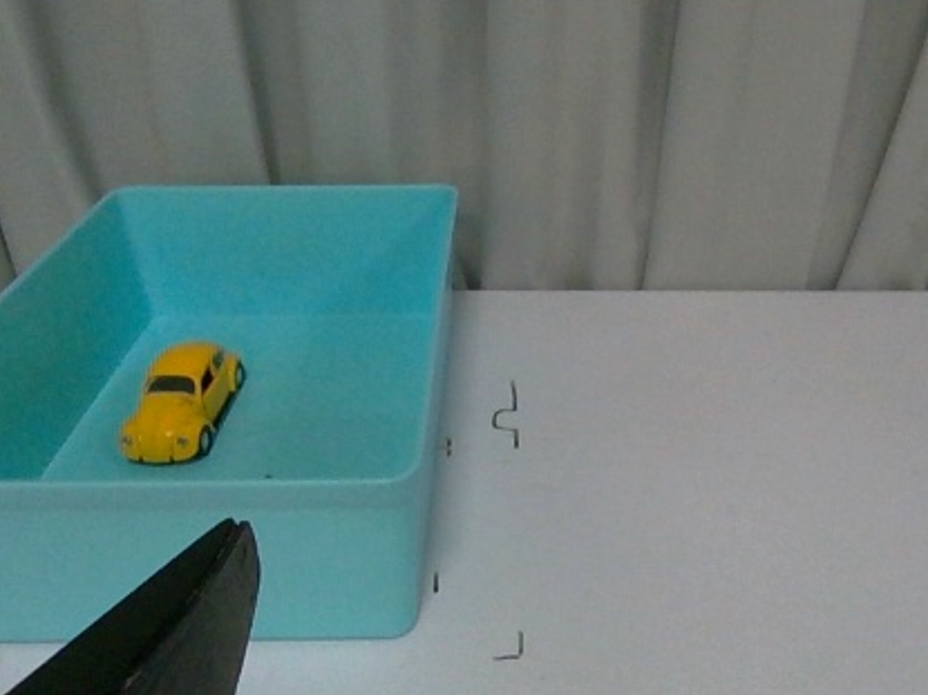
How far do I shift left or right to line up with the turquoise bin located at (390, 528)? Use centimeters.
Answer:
left: 6.1 cm
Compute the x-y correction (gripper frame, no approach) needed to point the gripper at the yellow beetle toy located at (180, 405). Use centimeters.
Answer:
left: 20.0 cm; down: 21.2 cm
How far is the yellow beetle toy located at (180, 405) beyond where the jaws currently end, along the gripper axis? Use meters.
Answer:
0.336 m
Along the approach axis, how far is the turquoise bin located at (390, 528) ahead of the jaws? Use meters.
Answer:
0.193 m
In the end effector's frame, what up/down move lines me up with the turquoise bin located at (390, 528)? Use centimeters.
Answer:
down: 17.3 cm
